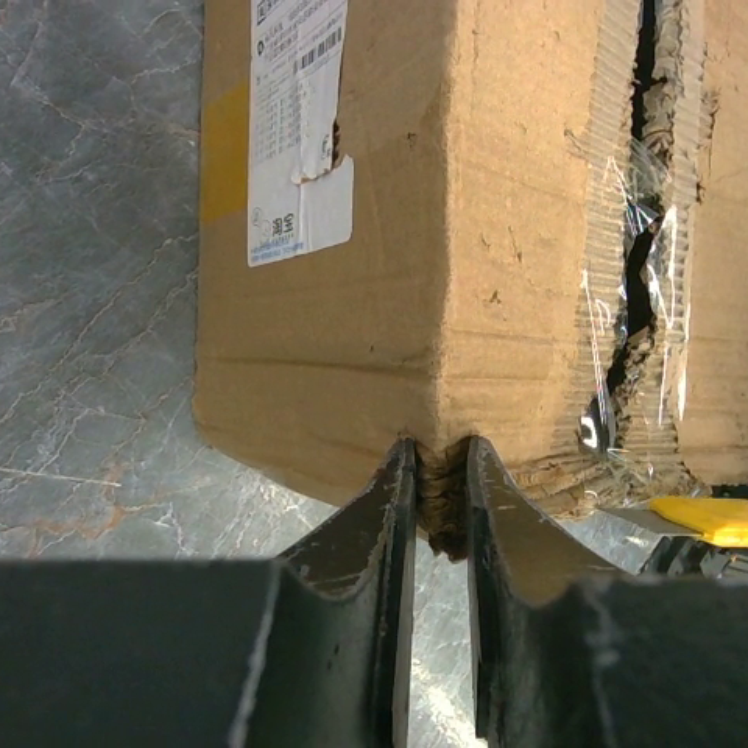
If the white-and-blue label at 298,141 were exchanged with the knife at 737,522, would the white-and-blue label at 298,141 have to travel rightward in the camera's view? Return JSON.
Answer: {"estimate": "yes"}
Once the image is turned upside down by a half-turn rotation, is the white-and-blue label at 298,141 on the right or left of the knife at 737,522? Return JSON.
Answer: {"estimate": "right"}
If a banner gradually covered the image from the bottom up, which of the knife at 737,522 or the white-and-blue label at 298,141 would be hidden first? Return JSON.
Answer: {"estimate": "the knife"}
